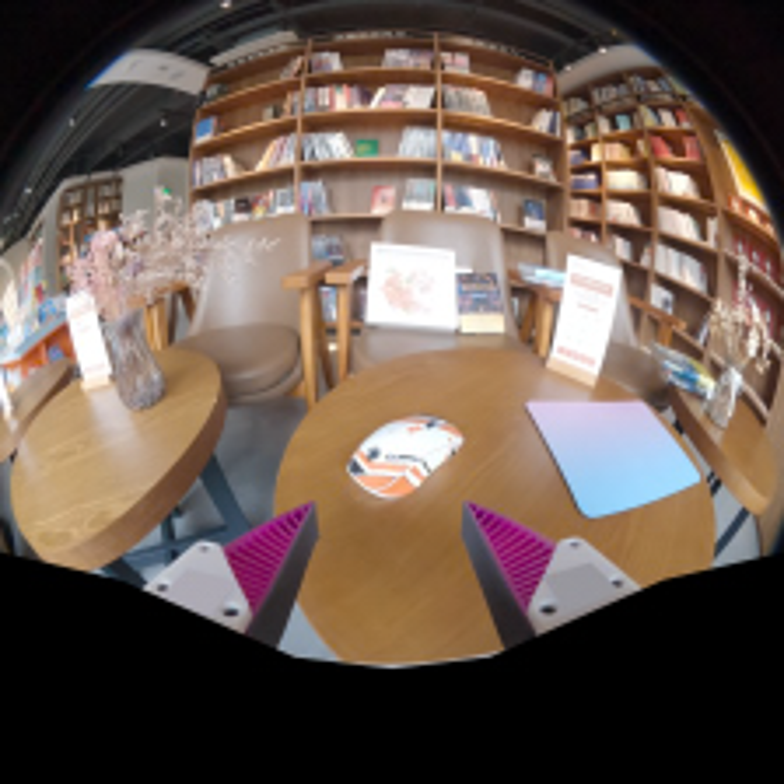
The mouse at (407,456): how wide? Roughly is fine. Tell me briefly. -> The breadth of the mouse at (407,456) is about 0.06 m.
Need depth of the round wooden table at (334,526) from the camera. Roughly is fine. Tell me briefly. -> The round wooden table at (334,526) has a depth from the camera of 0.24 m.
